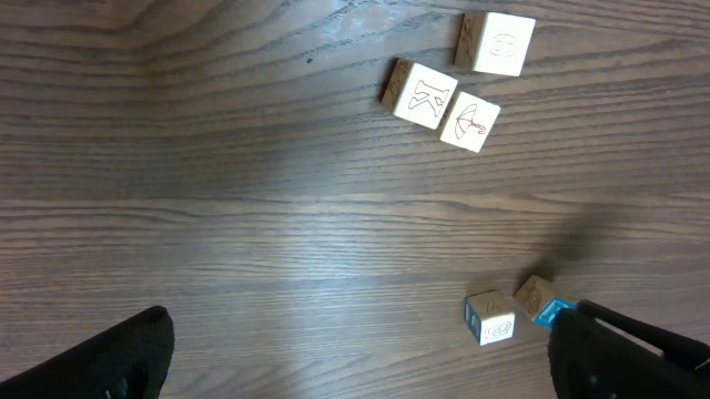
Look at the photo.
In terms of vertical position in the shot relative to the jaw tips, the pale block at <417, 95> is further up.
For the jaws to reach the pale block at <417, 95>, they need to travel 1.3 in right, 1.4 in up and 5.3 in forward.
